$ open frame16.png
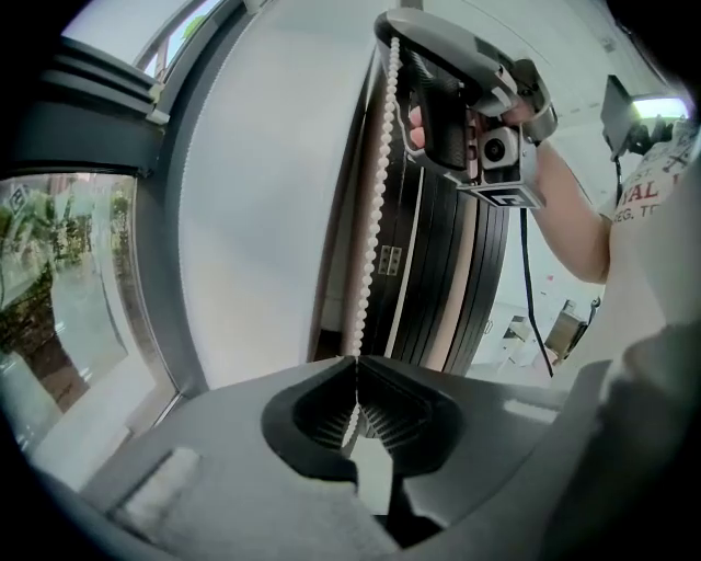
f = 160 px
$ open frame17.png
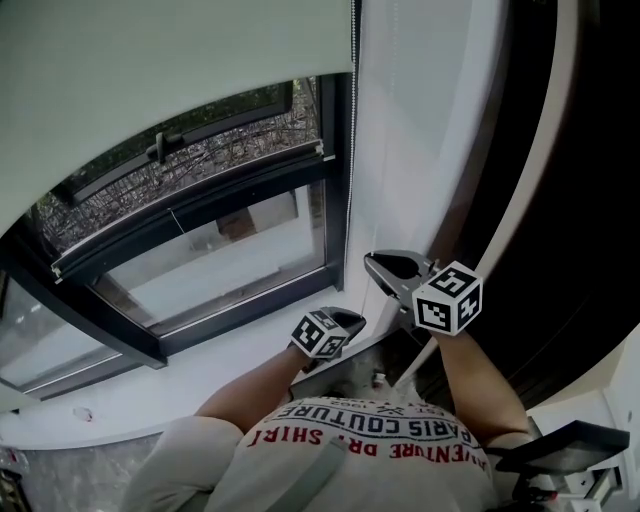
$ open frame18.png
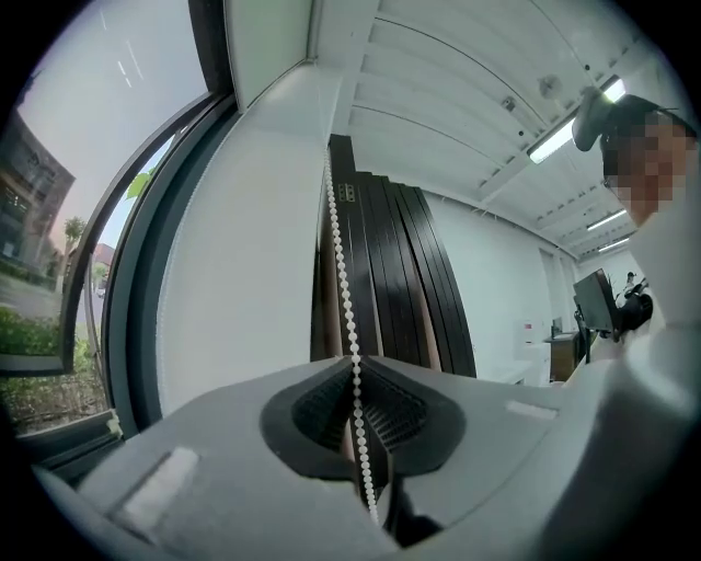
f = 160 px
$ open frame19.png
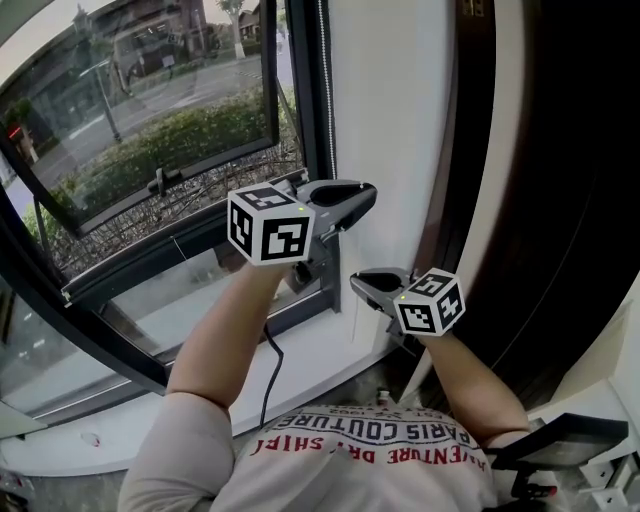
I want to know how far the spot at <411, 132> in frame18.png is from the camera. 1176 mm
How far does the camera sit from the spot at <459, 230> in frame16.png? 365 mm
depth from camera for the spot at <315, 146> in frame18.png 298 mm
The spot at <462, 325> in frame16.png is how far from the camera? 452 mm
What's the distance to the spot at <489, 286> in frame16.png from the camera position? 419 mm
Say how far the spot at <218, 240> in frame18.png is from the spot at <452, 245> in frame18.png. 1966 mm
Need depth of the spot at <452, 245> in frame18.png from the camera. 1640 mm
